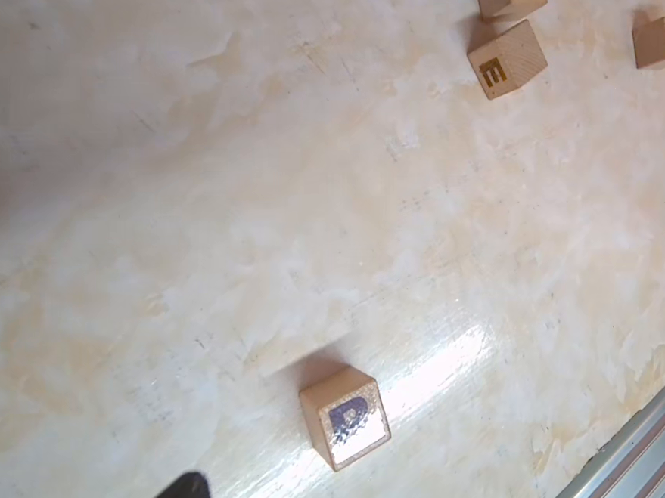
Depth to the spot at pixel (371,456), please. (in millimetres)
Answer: About 273 mm
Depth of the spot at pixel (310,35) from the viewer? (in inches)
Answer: About 10.3 in
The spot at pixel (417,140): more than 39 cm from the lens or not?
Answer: No
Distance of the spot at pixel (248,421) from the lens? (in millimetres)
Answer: About 254 mm
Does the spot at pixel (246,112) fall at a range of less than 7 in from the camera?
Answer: No
